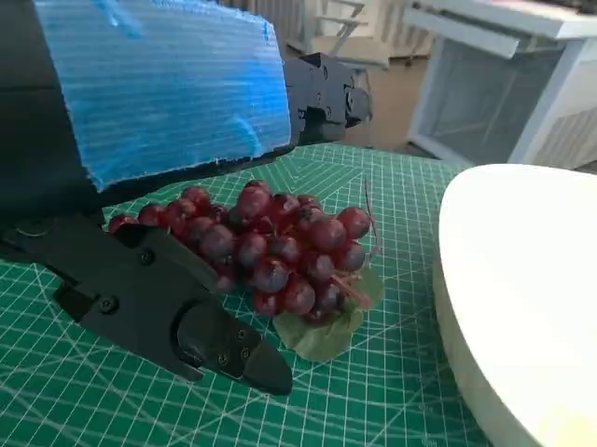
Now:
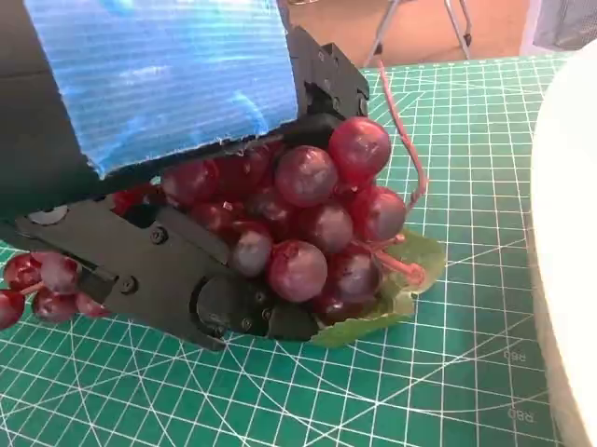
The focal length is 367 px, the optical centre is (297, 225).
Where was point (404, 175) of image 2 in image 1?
hidden
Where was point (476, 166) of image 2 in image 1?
[386, 222]
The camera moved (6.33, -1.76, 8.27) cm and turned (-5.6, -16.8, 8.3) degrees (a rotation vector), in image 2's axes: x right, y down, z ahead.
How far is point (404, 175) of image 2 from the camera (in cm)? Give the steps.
In image 1: hidden, so can't triangulate
Estimated depth ≈ 18.4 cm
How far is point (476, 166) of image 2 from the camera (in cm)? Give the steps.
In image 1: (386, 222)
Lens distortion: small
Without the rotation = (386, 222) rotated by (5.6, 16.8, -8.3) degrees = (509, 160)
Shift in x = 509 - 476 = 33 px
Pixels from centre = 509 - 297 = 212 px
Depth = (focal length × move right - pixels from centre × move ahead) / shift = (367 × 6.33 - 212 × 8.27) / 33 = (2323.11 - 1753.24) / 33 = 569.87 / 33 = 17.3 cm
